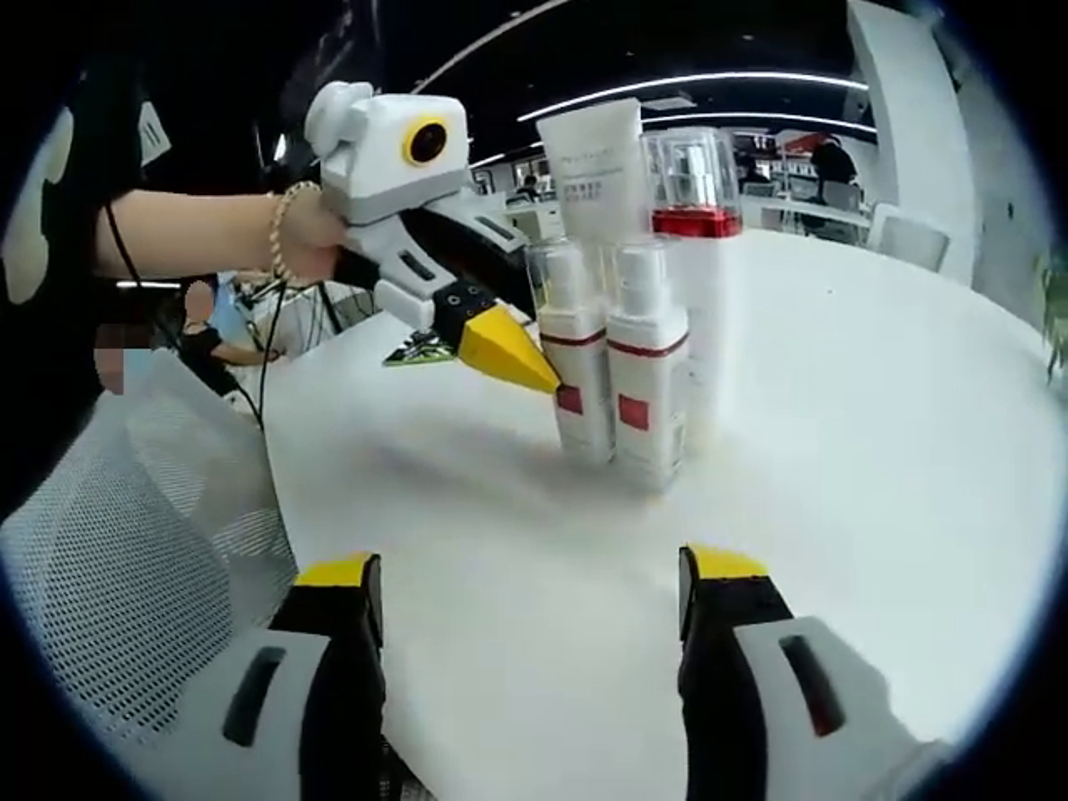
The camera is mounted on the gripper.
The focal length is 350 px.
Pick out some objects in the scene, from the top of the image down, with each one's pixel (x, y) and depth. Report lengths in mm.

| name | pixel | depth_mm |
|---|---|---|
| white squeeze tube | [598, 171] | 144 |
| white squeeze tube | [693, 182] | 115 |
| beaded bracelet | [279, 267] | 178 |
| white squeeze tube | [569, 306] | 142 |
| white squeeze tube | [646, 327] | 121 |

